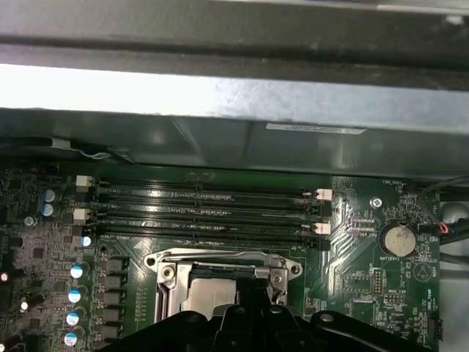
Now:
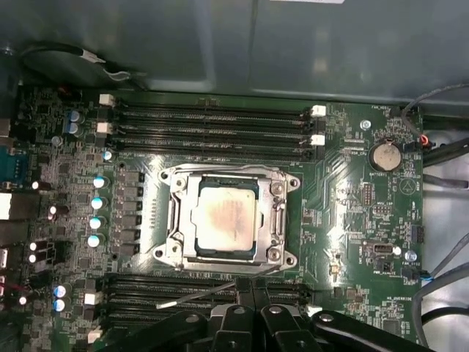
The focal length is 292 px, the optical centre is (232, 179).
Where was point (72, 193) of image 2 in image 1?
[48, 281]
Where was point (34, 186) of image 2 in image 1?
[4, 278]
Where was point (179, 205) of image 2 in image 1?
[168, 297]
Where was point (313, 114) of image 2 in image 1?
[317, 198]
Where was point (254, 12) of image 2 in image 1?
[249, 132]
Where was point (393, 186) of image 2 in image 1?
[407, 272]
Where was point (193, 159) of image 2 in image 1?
[182, 242]
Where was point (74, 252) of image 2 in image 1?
[49, 348]
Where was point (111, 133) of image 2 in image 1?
[89, 218]
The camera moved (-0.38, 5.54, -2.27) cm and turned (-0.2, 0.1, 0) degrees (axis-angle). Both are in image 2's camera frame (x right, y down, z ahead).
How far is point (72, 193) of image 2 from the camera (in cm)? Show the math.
Match in image 1: (48, 281)
Lens distortion: small
Corrected for the turn = (48, 281) rotated by (0.2, -0.1, 0) degrees = (48, 280)
Disparity in y = 280 − 193 = 87 px
Pixels from centre = 280 − 179 = 101 px
Depth = (focal length × move down − pixels from centre × move ahead) ÷ disparity = (292 × 5.54 − 101 × (-2.27)) ÷ 87 = (1617.68 − (-229.27)) ÷ 87 = 1846.95 ÷ 87 = 21.2 cm
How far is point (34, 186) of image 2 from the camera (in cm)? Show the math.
Match in image 1: (4, 278)
Lens distortion: small
Corrected for the turn = (4, 278) rotated by (0.2, -0.1, 0) degrees = (3, 277)
Disparity in y = 277 − 186 = 91 px
Pixels from centre = 277 − 179 = 98 px
Depth = (focal length × move down − pixels from centre × move ahead) ÷ disparity = (292 × 5.54 − 98 × (-2.27)) ÷ 91 = (1617.68 − (-222.46)) ÷ 91 = 1840.14 ÷ 91 = 20.2 cm
